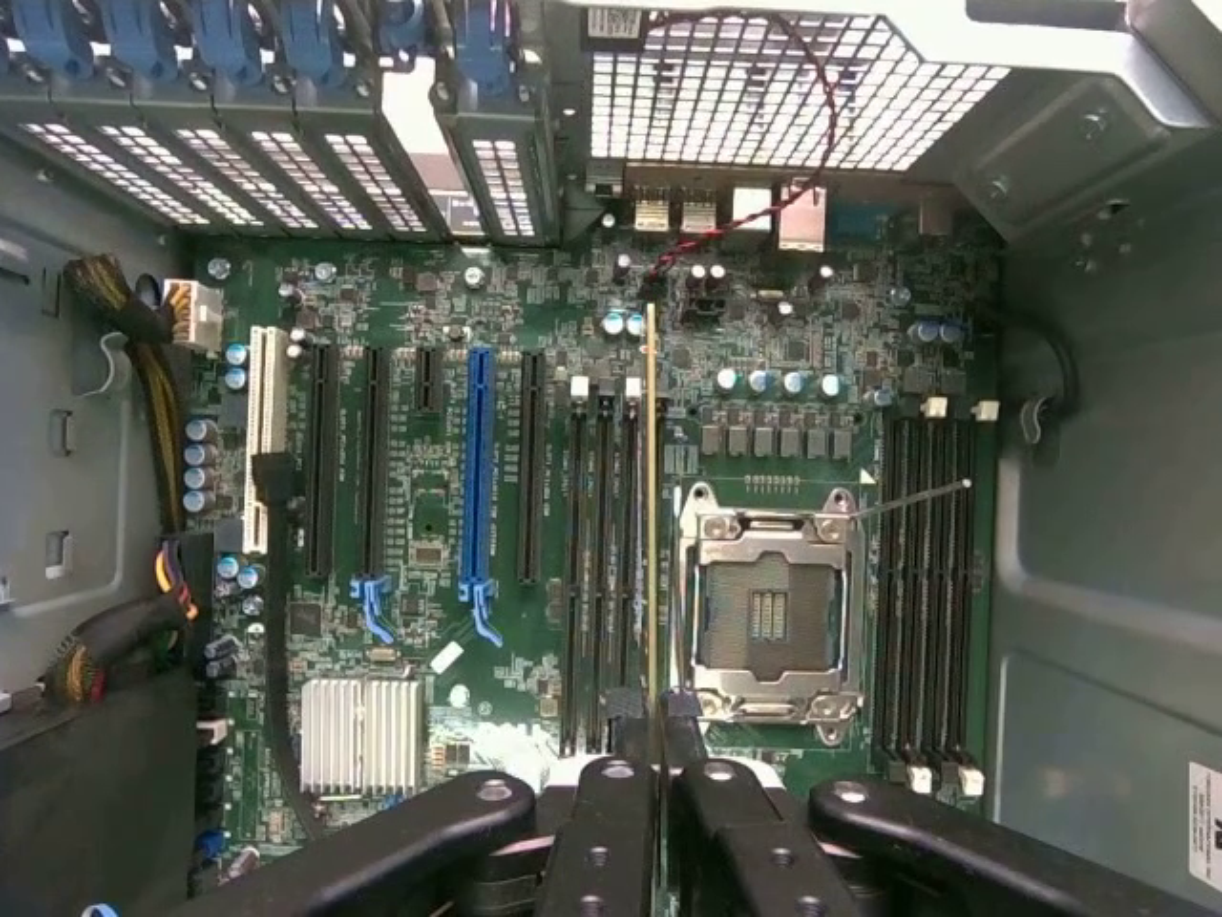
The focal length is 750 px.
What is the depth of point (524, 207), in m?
0.255
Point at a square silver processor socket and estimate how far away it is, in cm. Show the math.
Location: (766, 612)
Opposite edges: (764, 722), (773, 510)
Size in the image = sqrt((773 - 764)^2 + (722 - 510)^2) = 212 px
True size: about 8.4 cm
Distance = focal length * true size / size in the image = 750 * 8.4 / 212 = 29.7 cm
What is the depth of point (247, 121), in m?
0.196
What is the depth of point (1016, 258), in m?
0.296
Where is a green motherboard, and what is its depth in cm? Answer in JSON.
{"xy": [476, 287], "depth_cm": 29.8}
